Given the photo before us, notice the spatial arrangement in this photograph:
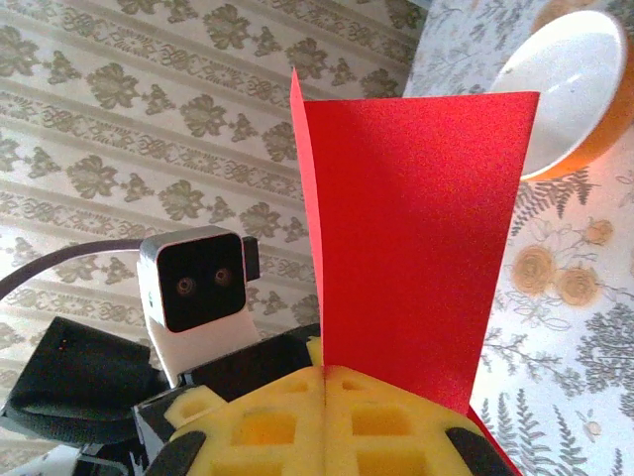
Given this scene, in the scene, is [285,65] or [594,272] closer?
[594,272]

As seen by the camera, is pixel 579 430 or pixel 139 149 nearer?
pixel 579 430

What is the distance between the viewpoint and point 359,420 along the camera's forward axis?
7.0cm

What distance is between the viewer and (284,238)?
2.269ft

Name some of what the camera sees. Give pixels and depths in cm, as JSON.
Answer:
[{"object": "sheet", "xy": [416, 228], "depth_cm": 9.4}]

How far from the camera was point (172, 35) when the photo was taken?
588mm

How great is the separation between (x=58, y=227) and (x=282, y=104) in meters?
0.41

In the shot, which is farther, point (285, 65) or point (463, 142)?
point (285, 65)

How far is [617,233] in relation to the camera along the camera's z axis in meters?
0.25

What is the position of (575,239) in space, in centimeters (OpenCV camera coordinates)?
(18.6, 0.1, 27.9)

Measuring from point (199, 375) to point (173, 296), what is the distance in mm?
36

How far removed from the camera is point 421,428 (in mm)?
63

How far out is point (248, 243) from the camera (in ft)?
0.63

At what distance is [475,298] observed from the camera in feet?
0.34

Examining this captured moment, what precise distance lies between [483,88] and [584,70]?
0.16 metres

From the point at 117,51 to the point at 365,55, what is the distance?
1.291 feet

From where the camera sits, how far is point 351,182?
0.290 ft

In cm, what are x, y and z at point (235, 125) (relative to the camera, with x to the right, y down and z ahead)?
(-13.9, -18.4, 63.5)
